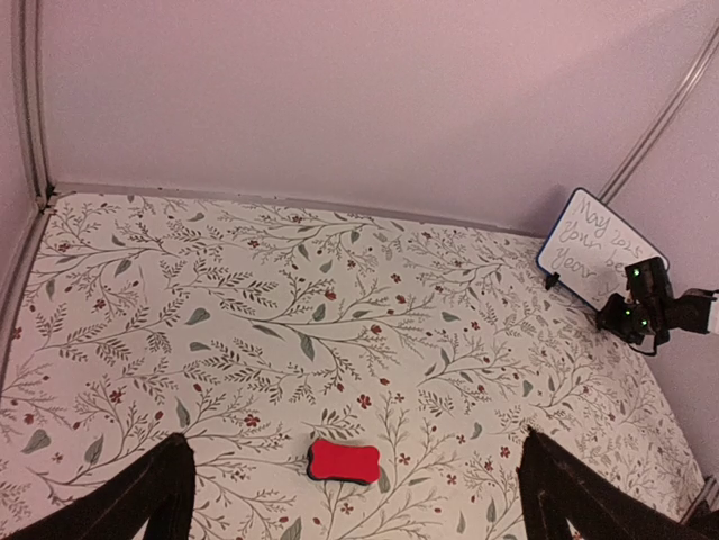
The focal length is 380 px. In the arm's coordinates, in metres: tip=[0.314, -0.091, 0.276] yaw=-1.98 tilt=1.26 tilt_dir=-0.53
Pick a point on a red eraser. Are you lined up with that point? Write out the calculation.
Red eraser: at (333, 461)
Going straight down, the gripper lands at: (244, 530)
Gap right in the picture ≈ 0.074 m
Gap up in the picture ≈ 0.076 m
Picture right, in the arm's axes = (cos(yaw), sin(yaw)) = (cos(-1.98), sin(-1.98)) = (-0.398, -0.917)
Picture up, in the arm's axes = (-sin(yaw), cos(yaw)) = (0.917, -0.398)
Move = gap right × picture right + gap up × picture up = 0.074 × (-0.398, -0.917) + 0.076 × (0.917, -0.398) = (0.040, -0.098) m
Target = tip + move = (0.314, -0.091) + (0.040, -0.098) = (0.354, -0.189) m
Distance to move = √(0.040² + (-0.098)²) = 0.106 m
Lined up (within 0.02 m)? 0.106 ≥ 0.02, so no
